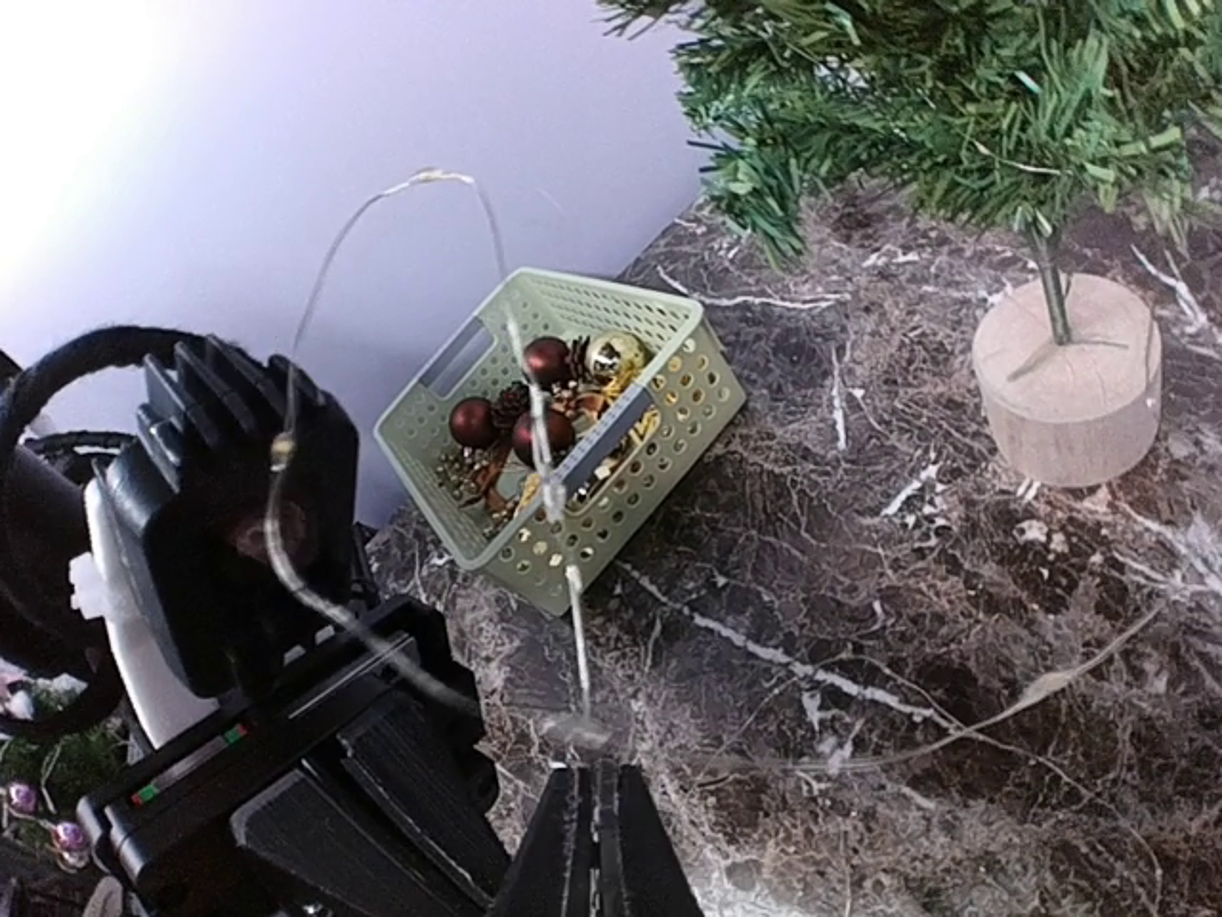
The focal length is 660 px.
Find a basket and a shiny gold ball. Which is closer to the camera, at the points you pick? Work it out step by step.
Basket: pixel (690, 383), depth ≈ 39.2 cm
Shiny gold ball: pixel (617, 354), depth ≈ 49.1 cm
Comparison: 39.2 < 49.1
Closer to the camera: basket
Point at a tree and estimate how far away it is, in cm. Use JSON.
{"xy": [1089, 123], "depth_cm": 8.8}
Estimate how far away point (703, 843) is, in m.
0.262
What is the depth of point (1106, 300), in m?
0.234
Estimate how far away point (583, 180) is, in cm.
65.8
